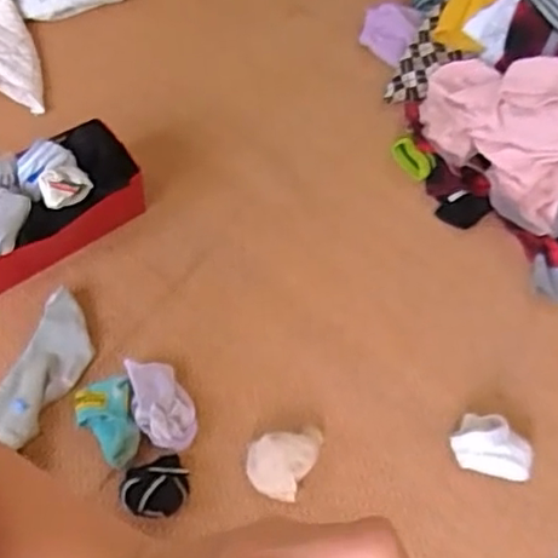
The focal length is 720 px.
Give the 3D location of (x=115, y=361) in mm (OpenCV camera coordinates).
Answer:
(-203, 97, 896)

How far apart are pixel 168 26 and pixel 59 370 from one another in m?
0.641

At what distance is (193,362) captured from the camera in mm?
935

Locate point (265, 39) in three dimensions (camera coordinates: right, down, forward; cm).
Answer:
(-2.3, -42.4, 122.4)

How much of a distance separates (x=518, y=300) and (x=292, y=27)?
0.598 m

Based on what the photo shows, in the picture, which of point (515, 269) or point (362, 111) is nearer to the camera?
point (515, 269)

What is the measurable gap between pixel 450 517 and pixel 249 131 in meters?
0.575

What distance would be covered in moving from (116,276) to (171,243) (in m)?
0.090

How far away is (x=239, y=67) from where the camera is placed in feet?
3.847

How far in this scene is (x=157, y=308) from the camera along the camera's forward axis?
962mm

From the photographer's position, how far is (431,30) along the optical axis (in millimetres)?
1182

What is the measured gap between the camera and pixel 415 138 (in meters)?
1.080

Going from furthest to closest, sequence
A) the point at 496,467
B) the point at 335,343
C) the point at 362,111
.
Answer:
the point at 362,111
the point at 335,343
the point at 496,467

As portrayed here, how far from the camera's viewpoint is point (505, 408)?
94.4cm

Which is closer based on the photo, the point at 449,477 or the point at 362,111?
the point at 449,477

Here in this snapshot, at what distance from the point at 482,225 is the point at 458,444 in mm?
314

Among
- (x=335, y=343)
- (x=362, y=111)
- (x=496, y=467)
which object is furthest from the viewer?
(x=362, y=111)

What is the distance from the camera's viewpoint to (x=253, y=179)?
1.061m

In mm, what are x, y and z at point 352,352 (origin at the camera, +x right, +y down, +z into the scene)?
(89, 87, 966)

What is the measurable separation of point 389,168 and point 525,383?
0.336 metres

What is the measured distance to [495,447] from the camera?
868mm

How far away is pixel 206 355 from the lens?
3.091 ft
